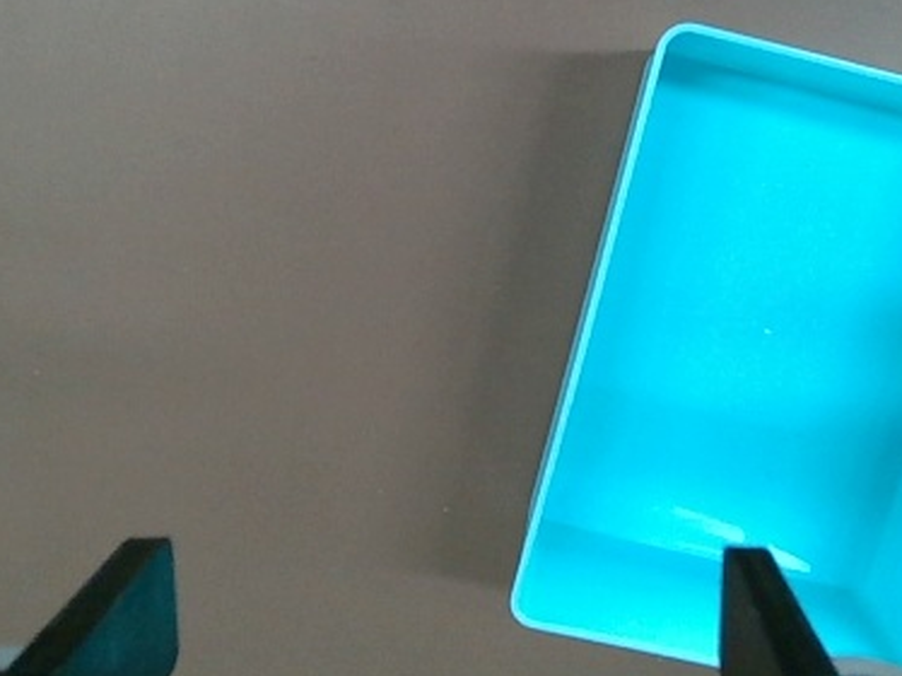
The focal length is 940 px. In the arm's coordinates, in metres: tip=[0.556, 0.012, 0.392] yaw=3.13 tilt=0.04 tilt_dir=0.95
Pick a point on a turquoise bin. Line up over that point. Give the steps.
Turquoise bin: at (852, 257)
Spot straight below the gripper: (506, 228)
Error right in the picture ~ 0.206 m
Error up in the picture ~ -0.021 m
Picture right, in the arm's axes = (cos(yaw), sin(yaw)) = (cos(3.13), sin(3.13)) = (-1.000, 0.012)
Picture up, in the arm's axes = (-sin(yaw), cos(yaw)) = (-0.012, -1.000)
Move = error right * picture right + error up * picture up = 0.206 * (-1.000, 0.012) + (-0.021) * (-0.012, -1.000) = (-0.206, 0.023) m
Target = tip + move = (0.556, 0.012) + (-0.206, 0.023) = (0.350, 0.035) m
Distance to move = sqrt((-0.206)**2 + 0.023**2) = 0.207 m
Lined up to begin with (within 0.02 m)? 0.207 >= 0.02, so no
